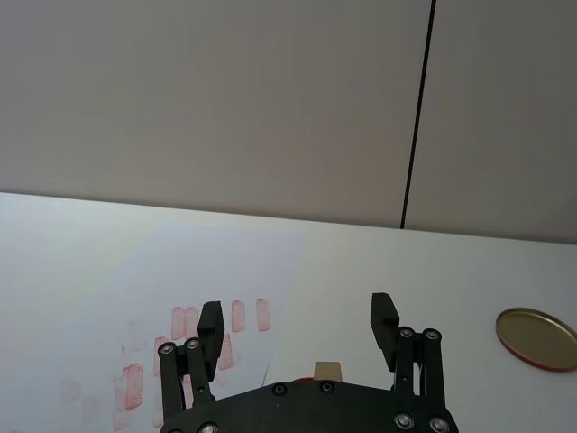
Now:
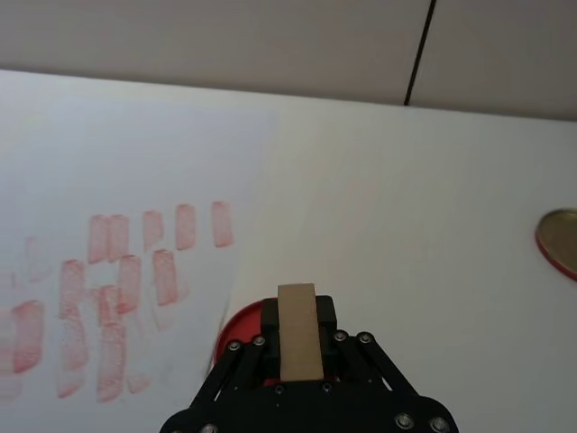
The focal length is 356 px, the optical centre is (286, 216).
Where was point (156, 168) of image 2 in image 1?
[218, 273]
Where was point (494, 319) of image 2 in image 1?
[461, 389]
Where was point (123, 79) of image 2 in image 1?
[195, 208]
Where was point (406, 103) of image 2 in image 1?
[401, 227]
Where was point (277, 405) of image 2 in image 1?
on the gripper
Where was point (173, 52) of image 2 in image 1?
[232, 192]
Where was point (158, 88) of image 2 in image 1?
[219, 215]
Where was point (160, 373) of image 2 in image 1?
hidden
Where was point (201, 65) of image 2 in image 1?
[251, 200]
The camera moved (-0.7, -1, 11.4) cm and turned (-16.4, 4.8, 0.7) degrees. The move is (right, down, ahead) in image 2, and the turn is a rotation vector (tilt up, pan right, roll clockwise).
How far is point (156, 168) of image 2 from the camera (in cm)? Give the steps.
Match in image 1: (218, 273)
Lens distortion: small
Without the rotation = (218, 273) rotated by (16.4, -4.8, -0.7) degrees = (187, 171)
Parallax in x = 187 - 156 = 31 px
Pixels from centre = 187 - 286 = -99 px
Depth = (focal length × move right - pixels from centre × move ahead) / parallax = (356 × (-0.7) - (-99) × 11.4) / 31 = (-249.2 - (-1128.6)) / 31 = 879.4 / 31 = 28.4 cm
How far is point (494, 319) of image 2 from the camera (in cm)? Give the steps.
Match in image 1: (461, 389)
Lens distortion: small
Without the rotation = (461, 389) rotated by (16.4, -4.8, -0.7) degrees = (413, 270)
Parallax in x = 413 - 494 = -81 px
Pixels from centre = 413 - 286 = 127 px
Depth = (focal length × move right - pixels from centre × move ahead) / parallax = (356 × (-0.7) - 127 × 11.4) / (-81) = (-249.2 - 1447.8) / (-81) = -1697 / (-81) = 21.0 cm
